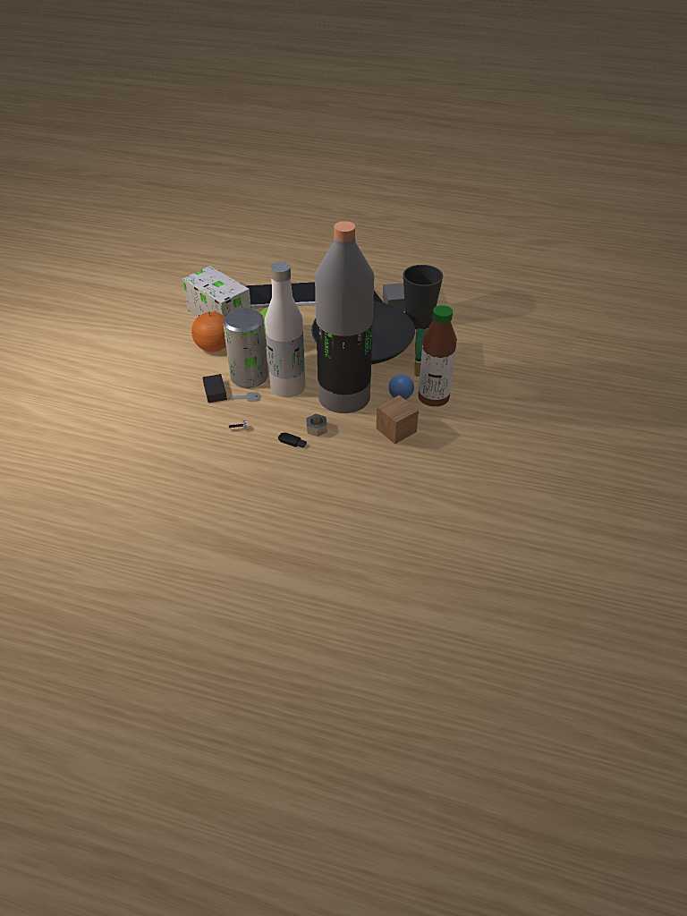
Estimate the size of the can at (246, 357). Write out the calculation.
Physical size: about 13.0 cm
Opposite edges: (242, 309), (249, 386)
Size in the image = sqrt((249 - 242)^2 + (386 - 309)^2) = 77 px
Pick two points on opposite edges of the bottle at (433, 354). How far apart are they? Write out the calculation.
Physical size: about 5.2 cm
Opposite edges: (421, 353), (454, 357)
Size in the image = sqrt((454 - 421)^2 + (357 - 353)^2) = 33 px
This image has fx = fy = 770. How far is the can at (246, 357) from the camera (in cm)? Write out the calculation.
Depth = focal length * physical size / size in the image = 770 * 13.0 / 77 = 130.0 cm
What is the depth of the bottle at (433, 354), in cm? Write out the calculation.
Depth = focal length * physical size / size in the image = 770 * 5.2 / 33 = 121.3 cm
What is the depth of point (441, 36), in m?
2.69
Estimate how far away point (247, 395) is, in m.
1.29
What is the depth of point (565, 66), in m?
2.47
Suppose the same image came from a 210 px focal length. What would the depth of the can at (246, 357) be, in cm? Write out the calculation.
Depth = focal length * physical size / size in the image = 210 * 13.0 / 77 = 35.5 cm
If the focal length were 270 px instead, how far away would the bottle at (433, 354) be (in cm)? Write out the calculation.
Depth = focal length * physical size / size in the image = 270 * 5.2 / 33 = 42.5 cm
